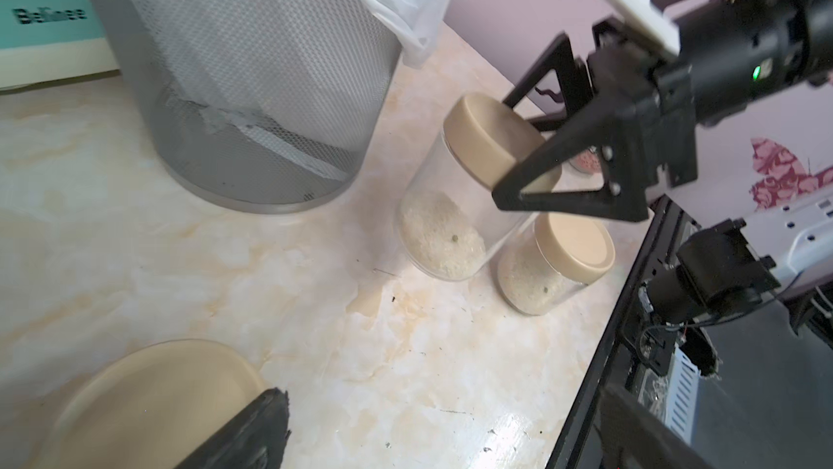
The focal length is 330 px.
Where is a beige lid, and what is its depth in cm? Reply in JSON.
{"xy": [575, 242], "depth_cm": 30.9}
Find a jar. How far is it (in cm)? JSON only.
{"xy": [454, 228], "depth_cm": 21.8}
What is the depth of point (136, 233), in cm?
27.5
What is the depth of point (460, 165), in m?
0.197
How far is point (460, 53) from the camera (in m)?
0.675
